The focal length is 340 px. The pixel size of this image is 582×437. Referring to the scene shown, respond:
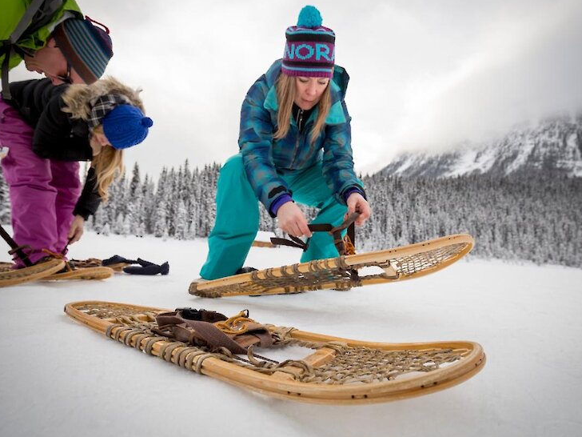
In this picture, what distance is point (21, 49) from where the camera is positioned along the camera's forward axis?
2.00 metres

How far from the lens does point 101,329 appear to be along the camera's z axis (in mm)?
1469

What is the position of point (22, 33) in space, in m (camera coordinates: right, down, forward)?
(-1.36, -0.94, 1.78)

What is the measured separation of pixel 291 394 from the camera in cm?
87

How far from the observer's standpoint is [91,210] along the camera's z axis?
3.66m

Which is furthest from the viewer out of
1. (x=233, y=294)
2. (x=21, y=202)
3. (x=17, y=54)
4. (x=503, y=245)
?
(x=503, y=245)

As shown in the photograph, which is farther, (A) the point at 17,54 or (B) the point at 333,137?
(B) the point at 333,137

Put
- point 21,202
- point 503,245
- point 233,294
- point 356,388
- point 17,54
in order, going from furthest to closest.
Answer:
1. point 503,245
2. point 21,202
3. point 233,294
4. point 17,54
5. point 356,388

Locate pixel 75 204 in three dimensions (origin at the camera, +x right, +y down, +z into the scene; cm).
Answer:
(-240, -16, 390)

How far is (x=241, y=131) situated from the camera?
2.79m

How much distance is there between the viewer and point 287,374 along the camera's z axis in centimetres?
98

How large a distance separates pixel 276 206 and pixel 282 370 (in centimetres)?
146

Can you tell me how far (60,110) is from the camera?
301 cm

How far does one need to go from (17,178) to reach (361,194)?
3.01 metres

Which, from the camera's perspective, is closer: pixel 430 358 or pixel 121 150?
pixel 430 358

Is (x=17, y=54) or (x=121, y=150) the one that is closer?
(x=17, y=54)

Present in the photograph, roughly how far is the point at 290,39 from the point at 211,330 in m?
2.27

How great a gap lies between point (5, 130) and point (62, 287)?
5.40 ft

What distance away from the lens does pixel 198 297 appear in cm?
262

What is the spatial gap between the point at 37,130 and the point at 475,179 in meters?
31.5

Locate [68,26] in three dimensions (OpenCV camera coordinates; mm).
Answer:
(-1315, -1138, 2061)

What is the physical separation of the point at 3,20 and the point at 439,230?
24.1 meters

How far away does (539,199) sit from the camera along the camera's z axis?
90.0ft
